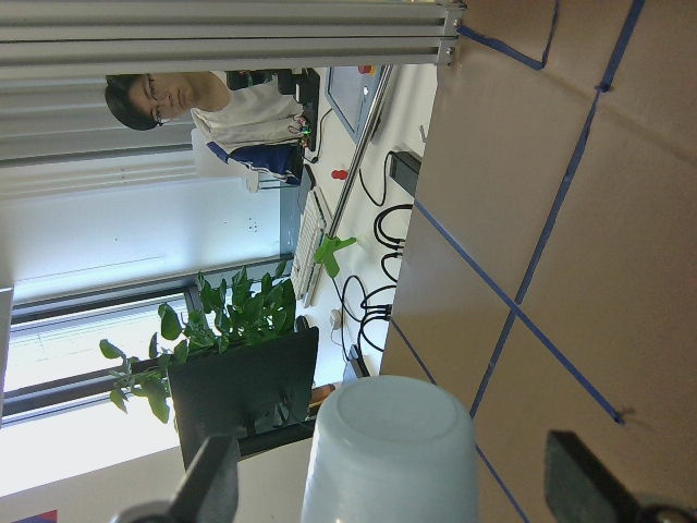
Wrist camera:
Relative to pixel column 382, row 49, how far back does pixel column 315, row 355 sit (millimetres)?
582mm.
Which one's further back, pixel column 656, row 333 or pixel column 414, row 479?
Pixel column 656, row 333.
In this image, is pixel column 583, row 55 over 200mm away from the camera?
Yes.
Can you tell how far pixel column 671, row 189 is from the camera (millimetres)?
385mm.
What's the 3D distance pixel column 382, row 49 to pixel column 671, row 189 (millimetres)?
315mm.
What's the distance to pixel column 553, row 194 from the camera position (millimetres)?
495mm.
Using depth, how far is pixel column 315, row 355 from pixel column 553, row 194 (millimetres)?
743mm.
